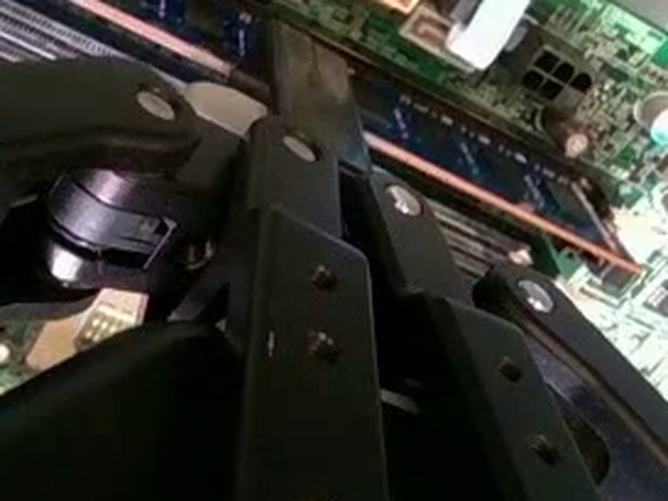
Along the viewing direction, how far away is point (x=390, y=199)? In cm, please. Roughly is fine. approximately 13 centimetres
Work out how far point (x=360, y=458) is from the camera's viewpoint. In cm, please. Roughly is fine. approximately 7 centimetres
Not the pixel distance, the real one: how far is point (x=561, y=213) from point (x=77, y=25)? In cm, please. Roughly is fine. approximately 10 centimetres
Now find how far point (x=360, y=458) is from point (x=639, y=328). In cm, please. Roughly is fine. approximately 18 centimetres
How far off is point (x=581, y=284) from whoever took this picture? In cm, please. Roughly is fine. approximately 23 centimetres
